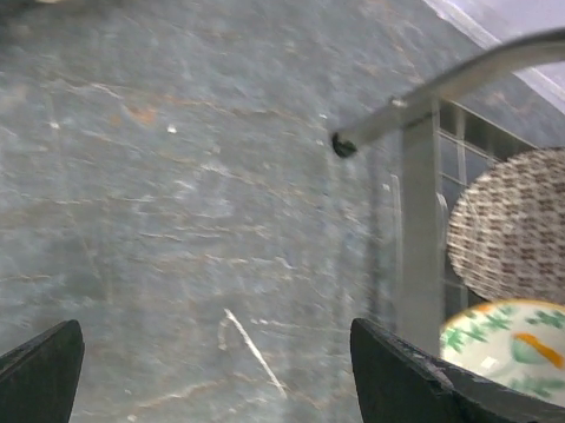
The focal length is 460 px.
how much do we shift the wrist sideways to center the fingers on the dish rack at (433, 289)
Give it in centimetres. Right by 13.4cm
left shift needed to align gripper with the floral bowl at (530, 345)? Nope
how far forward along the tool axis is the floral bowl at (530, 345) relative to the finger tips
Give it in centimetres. 6.9cm
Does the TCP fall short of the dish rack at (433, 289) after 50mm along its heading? Yep
